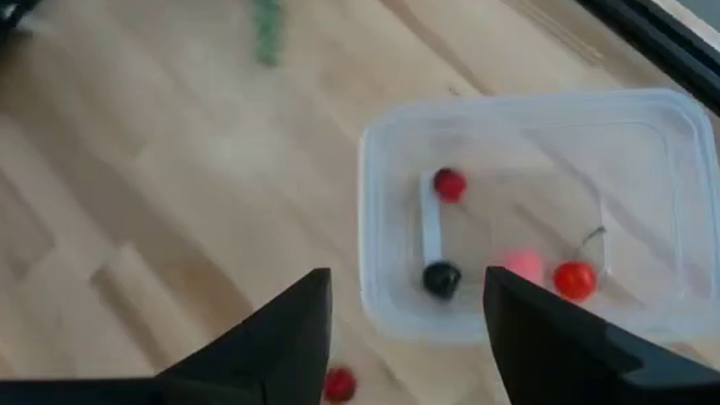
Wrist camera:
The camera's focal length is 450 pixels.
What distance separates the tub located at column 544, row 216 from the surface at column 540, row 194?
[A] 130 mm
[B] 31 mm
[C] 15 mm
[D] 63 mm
[C] 15 mm

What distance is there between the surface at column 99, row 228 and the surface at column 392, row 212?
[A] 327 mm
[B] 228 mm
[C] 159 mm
[B] 228 mm

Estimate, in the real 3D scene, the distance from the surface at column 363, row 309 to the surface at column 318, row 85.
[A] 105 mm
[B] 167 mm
[B] 167 mm

